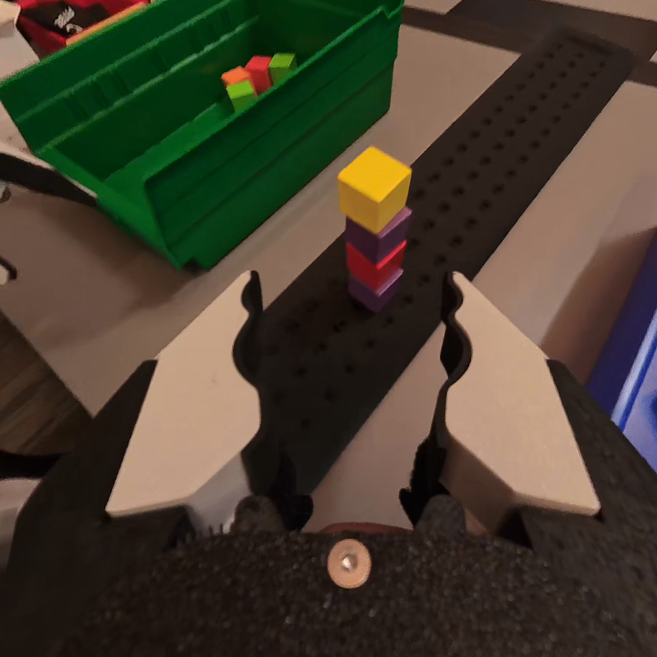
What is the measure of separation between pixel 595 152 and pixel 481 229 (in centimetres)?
16.2

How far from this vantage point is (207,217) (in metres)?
0.28

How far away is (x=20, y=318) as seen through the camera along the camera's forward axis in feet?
1.06

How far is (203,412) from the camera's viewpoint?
0.08 metres

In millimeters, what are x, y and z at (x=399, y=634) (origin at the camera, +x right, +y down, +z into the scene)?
(9, 36, 45)

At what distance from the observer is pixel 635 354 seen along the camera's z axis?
13.2 cm

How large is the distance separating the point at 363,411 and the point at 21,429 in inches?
66.14

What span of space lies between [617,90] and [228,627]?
507 millimetres

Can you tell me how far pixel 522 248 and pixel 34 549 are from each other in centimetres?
30.9

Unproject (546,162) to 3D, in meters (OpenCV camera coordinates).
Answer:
(0.185, -0.141, 0.286)

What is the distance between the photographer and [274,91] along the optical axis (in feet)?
0.82

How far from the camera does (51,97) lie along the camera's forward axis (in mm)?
331

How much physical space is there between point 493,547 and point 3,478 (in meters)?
0.85

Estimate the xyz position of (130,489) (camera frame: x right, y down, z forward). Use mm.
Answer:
(-33, 27, 67)

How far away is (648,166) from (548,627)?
0.40 metres

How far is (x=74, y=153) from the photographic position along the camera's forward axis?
362 millimetres

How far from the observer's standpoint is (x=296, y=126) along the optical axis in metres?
0.29

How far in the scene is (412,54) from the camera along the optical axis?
0.43 metres
